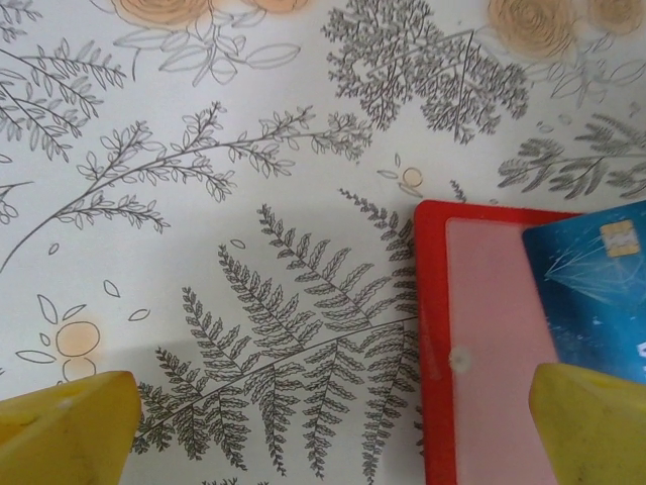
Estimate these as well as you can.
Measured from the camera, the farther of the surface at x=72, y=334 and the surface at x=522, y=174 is the surface at x=522, y=174.
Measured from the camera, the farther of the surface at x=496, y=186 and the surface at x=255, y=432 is the surface at x=496, y=186.
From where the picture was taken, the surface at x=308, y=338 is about 13 centimetres away.
